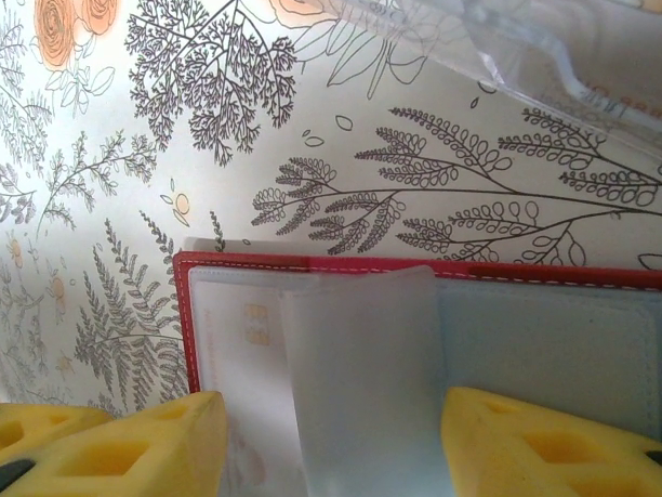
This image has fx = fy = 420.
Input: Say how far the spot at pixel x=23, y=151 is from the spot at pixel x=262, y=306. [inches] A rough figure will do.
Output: About 8 inches.
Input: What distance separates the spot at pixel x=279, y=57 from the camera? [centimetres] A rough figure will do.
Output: About 11 centimetres.
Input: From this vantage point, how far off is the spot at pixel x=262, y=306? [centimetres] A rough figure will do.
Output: About 12 centimetres.
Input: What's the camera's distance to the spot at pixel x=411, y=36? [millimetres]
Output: About 90 millimetres.
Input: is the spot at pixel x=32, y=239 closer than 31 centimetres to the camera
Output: Yes.
